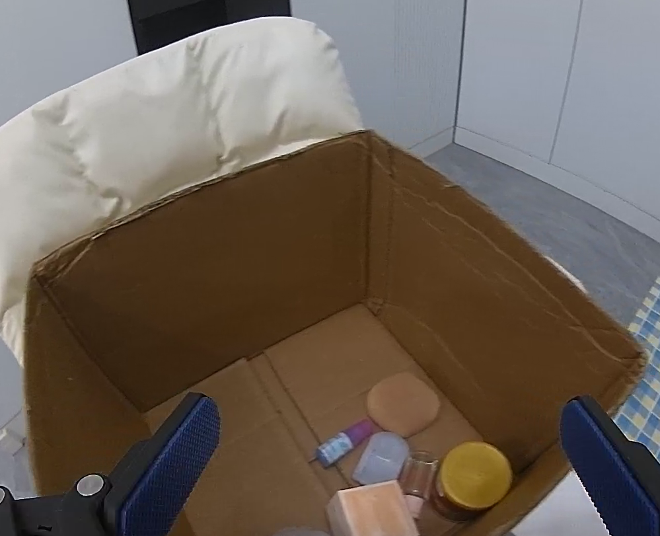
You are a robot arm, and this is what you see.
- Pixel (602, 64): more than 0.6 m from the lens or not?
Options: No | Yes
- Yes
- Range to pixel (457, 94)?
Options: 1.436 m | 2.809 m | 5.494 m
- 1.436 m
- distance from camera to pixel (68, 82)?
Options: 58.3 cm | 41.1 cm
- 58.3 cm
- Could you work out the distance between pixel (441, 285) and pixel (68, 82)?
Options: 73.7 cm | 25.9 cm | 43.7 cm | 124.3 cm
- 73.7 cm
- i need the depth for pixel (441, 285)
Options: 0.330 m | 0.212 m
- 0.330 m
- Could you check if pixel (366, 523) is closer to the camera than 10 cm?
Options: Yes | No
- No
